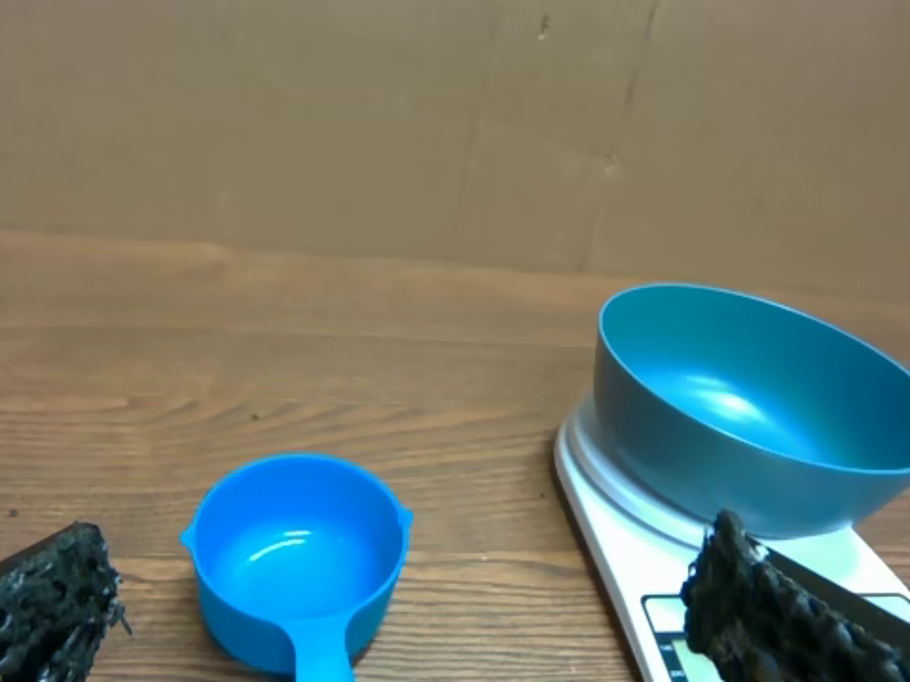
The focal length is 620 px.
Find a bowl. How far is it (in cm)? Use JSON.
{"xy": [768, 419], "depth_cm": 37.3}
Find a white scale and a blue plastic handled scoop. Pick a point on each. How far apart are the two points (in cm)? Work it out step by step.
White scale: pixel (643, 533), depth ≈ 30.6 cm
Blue plastic handled scoop: pixel (296, 533), depth ≈ 28.9 cm
Difference across the image ≈ 17.0 cm
Depth difference = 30.6 − 28.9 = 1.7 cm
Distance = √(difference across the image² + depth difference²) = √(17.0² + 1.7²) = 17.1 cm
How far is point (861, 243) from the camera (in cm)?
69.8
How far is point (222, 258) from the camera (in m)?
0.568
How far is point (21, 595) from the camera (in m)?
0.075
